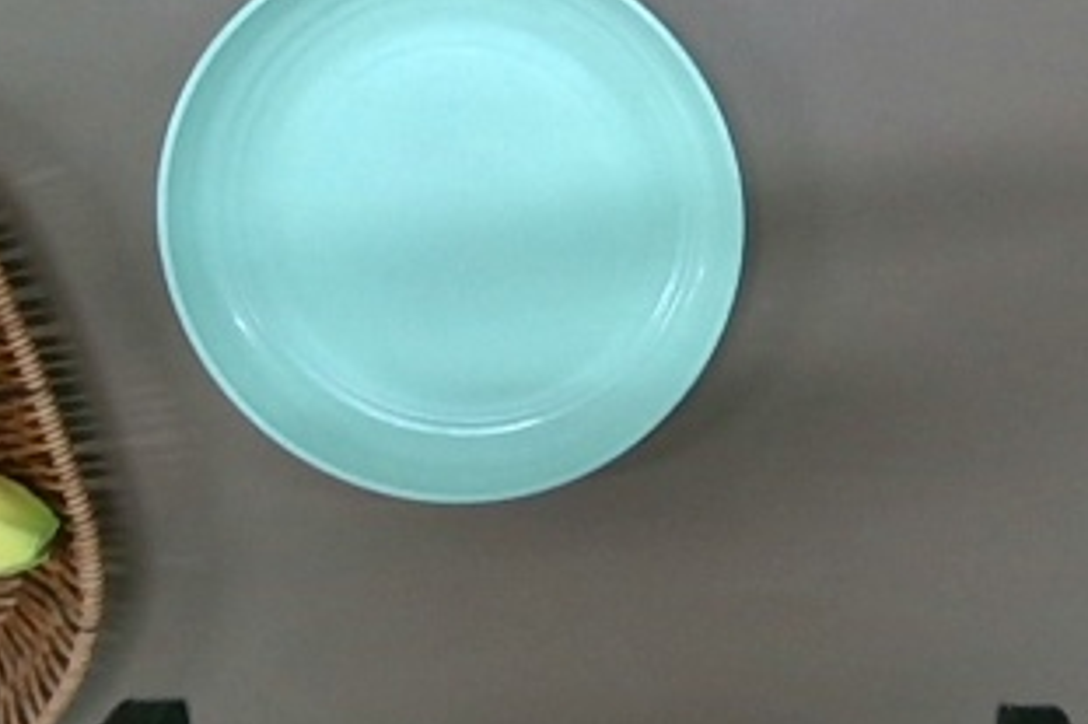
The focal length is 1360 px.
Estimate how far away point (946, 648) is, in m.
0.520
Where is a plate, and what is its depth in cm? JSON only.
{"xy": [456, 215], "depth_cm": 47.9}
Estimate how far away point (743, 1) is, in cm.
47.0
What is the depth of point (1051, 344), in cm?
49.6
